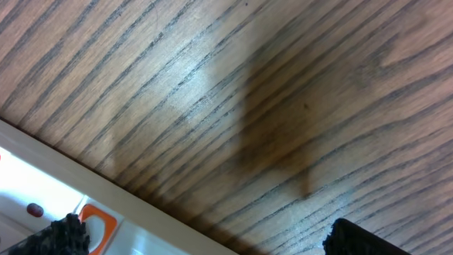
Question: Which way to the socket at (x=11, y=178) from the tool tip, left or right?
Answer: I'd say left.

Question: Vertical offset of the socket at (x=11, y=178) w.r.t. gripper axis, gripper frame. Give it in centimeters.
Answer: Go 1.5 cm up.

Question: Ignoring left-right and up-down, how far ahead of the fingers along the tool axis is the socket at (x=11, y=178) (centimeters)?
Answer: Roughly 1.2 cm.

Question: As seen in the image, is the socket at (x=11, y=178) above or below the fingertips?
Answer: In the image, the socket at (x=11, y=178) is above the fingertips.

